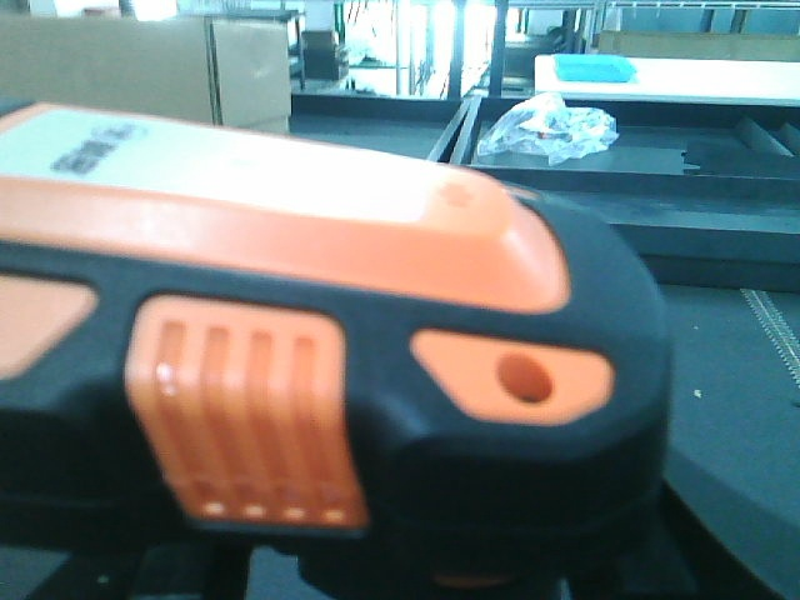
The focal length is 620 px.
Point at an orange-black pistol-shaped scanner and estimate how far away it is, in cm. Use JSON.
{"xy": [314, 363], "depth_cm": 5.7}
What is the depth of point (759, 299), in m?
0.758
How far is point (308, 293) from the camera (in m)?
0.061
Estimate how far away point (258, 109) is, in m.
0.955
